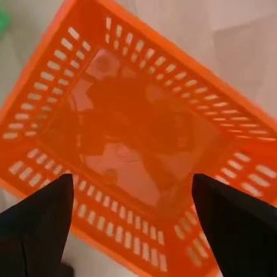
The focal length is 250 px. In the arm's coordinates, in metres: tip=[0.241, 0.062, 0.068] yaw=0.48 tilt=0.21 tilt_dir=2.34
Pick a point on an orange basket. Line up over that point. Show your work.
Orange basket: at (146, 138)
Where the gripper would land: (132, 148)
Gap right in the picture ≈ 0.010 m
Gap up in the picture ≈ 0.007 m
Picture right, in the arm's axes = (cos(yaw), sin(yaw)) = (cos(0.48), sin(0.48)) = (0.887, 0.462)
Picture up, in the arm's axes = (-sin(yaw), cos(yaw)) = (-0.462, 0.887)
Move = gap right * picture right + gap up * picture up = 0.010 * (0.887, 0.462) + 0.007 * (-0.462, 0.887) = (0.006, 0.011) m
Target = tip + move = (0.241, 0.062) + (0.006, 0.011) = (0.247, 0.073) m
Distance to move = sqrt(0.006^2 + 0.011^2) = 0.013 m
Lined up before the move (within 0.02 m)? 0.013 < 0.02, so yes
